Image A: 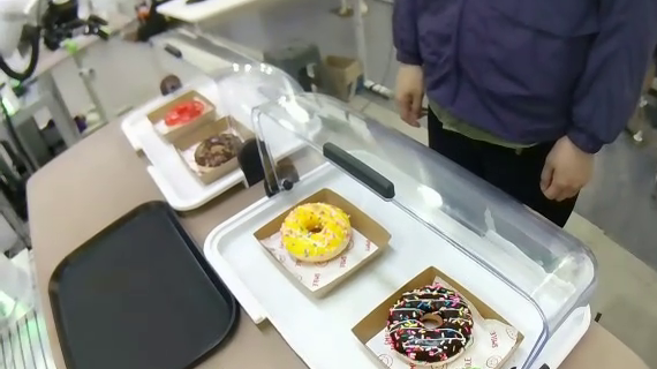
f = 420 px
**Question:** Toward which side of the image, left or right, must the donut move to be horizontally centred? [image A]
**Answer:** left

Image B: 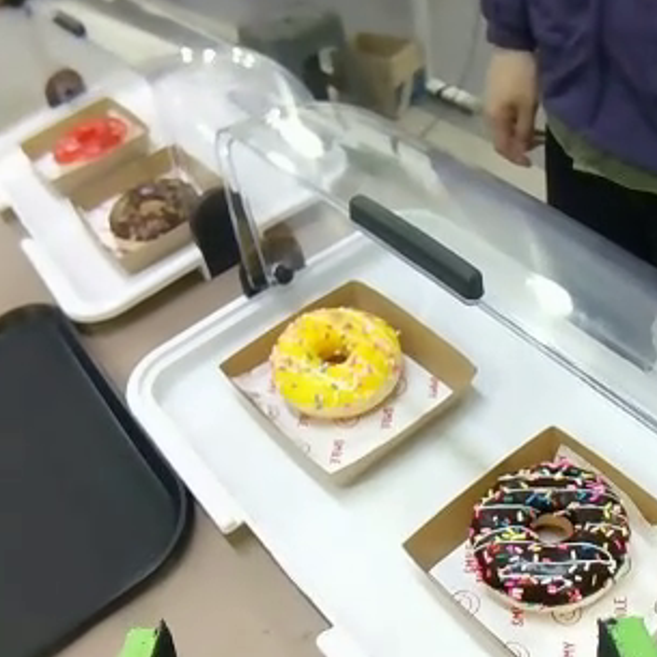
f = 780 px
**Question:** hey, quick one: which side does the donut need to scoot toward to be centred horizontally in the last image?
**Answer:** left

